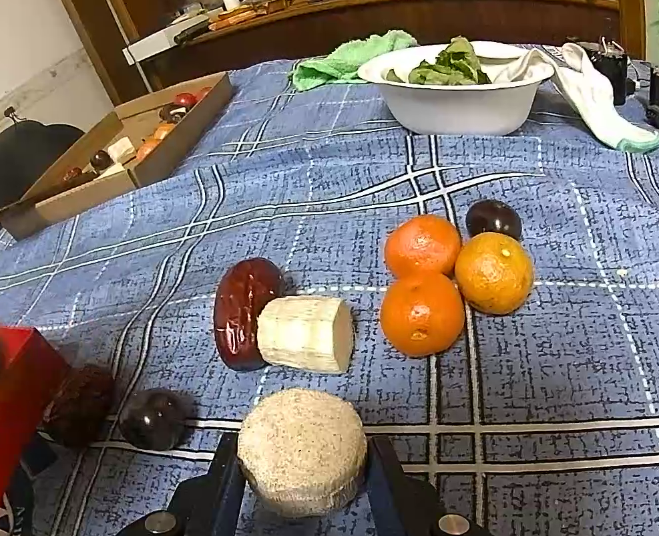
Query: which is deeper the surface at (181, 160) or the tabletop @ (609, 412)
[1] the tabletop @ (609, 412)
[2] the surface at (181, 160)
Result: [2]
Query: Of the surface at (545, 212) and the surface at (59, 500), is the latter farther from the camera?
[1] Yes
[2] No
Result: [2]
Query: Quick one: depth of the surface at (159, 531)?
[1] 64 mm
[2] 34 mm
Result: [1]
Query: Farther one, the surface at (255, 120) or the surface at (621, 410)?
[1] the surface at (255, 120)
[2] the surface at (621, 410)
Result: [1]
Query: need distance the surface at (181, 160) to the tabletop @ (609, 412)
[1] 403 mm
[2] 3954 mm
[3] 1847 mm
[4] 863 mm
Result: [1]
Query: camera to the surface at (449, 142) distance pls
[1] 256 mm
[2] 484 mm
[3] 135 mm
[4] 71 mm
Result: [1]
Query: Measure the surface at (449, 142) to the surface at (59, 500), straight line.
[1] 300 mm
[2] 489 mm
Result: [1]
